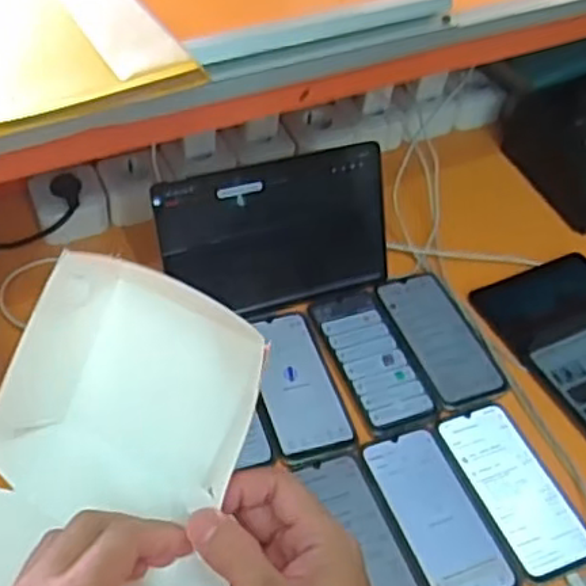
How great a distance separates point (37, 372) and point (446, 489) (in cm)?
45.3

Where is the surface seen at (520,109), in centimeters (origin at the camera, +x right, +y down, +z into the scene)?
(30.0, -24.3, 104.9)

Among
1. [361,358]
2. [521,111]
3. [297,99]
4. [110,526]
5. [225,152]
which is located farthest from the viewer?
[521,111]

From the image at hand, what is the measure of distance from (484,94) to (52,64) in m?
0.68

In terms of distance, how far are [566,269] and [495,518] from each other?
344 millimetres

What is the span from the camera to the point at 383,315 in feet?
2.80

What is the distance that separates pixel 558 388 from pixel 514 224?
1.014 ft

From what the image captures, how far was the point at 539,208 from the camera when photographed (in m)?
1.02

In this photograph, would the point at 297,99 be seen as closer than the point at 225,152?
Yes

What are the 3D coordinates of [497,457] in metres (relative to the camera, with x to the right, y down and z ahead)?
(0.192, 0.156, 0.754)

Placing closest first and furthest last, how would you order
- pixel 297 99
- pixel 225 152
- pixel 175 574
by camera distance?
1. pixel 175 574
2. pixel 297 99
3. pixel 225 152

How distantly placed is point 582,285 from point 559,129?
210 mm

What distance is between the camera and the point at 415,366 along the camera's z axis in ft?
2.68

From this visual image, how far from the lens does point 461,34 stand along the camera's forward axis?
0.69 m

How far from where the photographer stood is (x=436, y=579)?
0.68 metres

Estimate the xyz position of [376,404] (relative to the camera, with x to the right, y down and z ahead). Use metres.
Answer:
(0.082, 0.111, 0.783)

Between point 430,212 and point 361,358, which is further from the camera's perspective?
point 430,212

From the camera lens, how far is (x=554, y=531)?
0.72 m

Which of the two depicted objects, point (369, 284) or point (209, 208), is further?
point (369, 284)

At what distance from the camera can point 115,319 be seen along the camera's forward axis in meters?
0.41

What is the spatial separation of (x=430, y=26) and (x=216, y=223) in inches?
11.01

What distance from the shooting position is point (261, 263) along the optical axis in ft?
2.70

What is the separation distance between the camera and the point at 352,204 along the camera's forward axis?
0.84m
